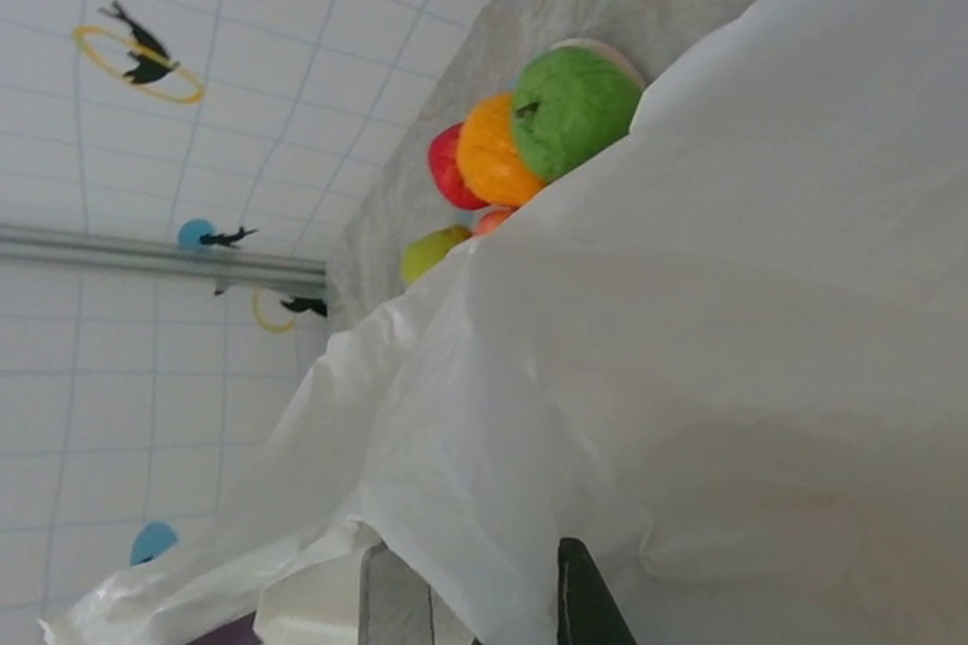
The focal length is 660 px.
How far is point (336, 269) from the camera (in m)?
0.862
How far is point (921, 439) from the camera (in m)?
0.197
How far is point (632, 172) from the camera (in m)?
0.235
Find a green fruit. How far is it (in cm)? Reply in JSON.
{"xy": [422, 254], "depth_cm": 45.7}
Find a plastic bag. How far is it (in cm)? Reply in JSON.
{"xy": [758, 358], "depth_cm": 21.8}
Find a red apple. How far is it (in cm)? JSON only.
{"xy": [452, 187], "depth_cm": 44.3}
